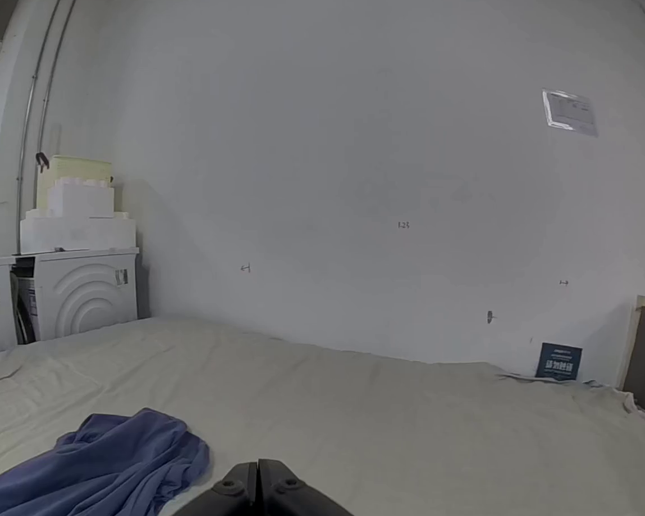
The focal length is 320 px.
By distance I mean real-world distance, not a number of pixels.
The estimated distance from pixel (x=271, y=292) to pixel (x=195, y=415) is 0.8m.
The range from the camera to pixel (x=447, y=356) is 1.1m.
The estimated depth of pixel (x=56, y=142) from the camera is 1.6m.
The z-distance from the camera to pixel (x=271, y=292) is 1.3m.
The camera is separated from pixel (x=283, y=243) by 1.3m.
